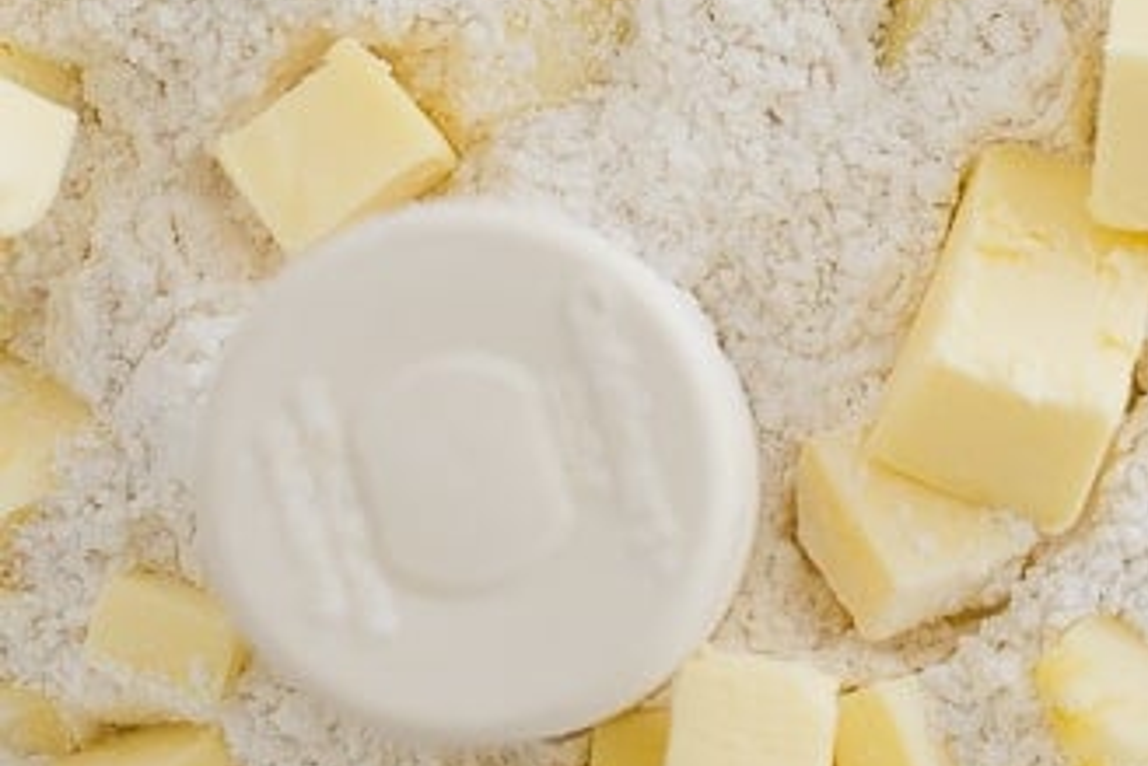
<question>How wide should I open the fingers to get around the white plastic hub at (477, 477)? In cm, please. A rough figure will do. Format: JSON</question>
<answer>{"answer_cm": 4}</answer>
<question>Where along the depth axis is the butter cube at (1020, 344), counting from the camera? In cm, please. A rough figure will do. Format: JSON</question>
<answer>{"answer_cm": 34}</answer>
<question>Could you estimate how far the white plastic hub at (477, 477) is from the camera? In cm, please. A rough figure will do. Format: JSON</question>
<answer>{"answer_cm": 34}</answer>
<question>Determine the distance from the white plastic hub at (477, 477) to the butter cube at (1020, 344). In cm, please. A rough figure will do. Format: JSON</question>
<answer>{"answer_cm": 4}</answer>
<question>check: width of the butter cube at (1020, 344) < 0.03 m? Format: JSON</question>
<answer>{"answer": true}</answer>
